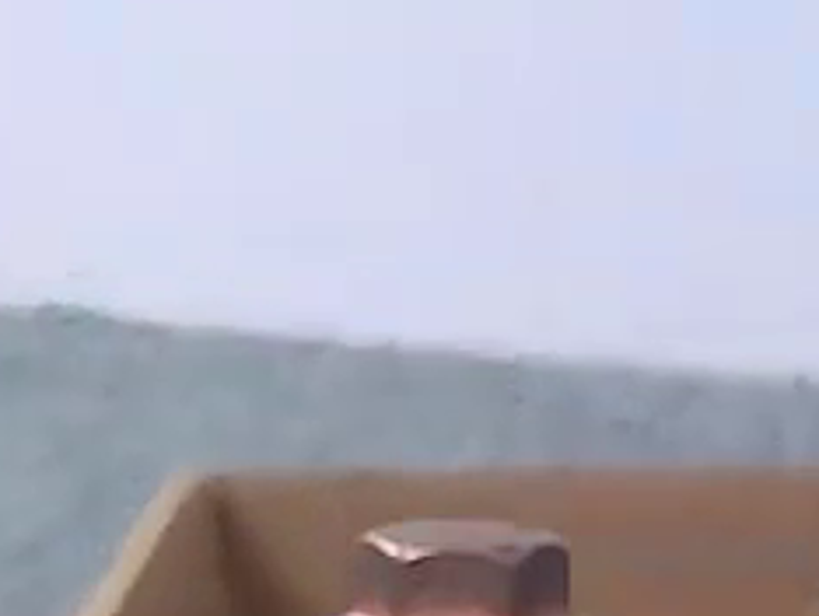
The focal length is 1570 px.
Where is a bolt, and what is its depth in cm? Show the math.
Position in the image: (449, 607)
Opposite edges: (351, 602), (572, 602)
Apparent span = 572 - 351 = 221 px
Physical span ~ 1.7 cm
Distance from the camera = focal length * physical span / apparent span = 1570 * 1.7 / 221 = 12.1 cm
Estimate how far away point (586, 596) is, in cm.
29.2
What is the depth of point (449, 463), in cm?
38.7
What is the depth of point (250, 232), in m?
0.458
